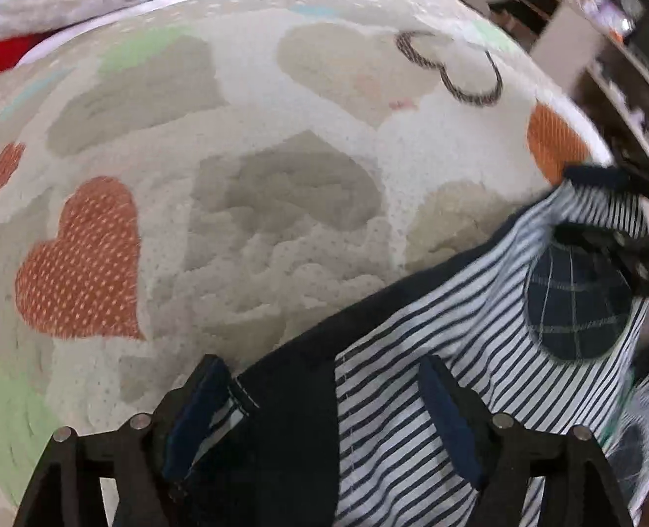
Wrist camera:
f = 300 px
**Question:** Give me the depth of the pants at pixel <449, 341>. Use millimetres.
**Answer:** 118 mm

**Question:** Who is nearer to the camera, the point at <324, 163> or the point at <415, 405>?
**Answer:** the point at <415, 405>

**Question:** how far between the heart-patterned quilt at pixel <276, 222> and the pants at pixel <449, 341>
Use millimetres.
**Answer:** 91 mm

**Question:** Tell me how far it is between the point at <421, 504> and the point at <324, 163>. Use millimetres.
**Answer:** 163 mm

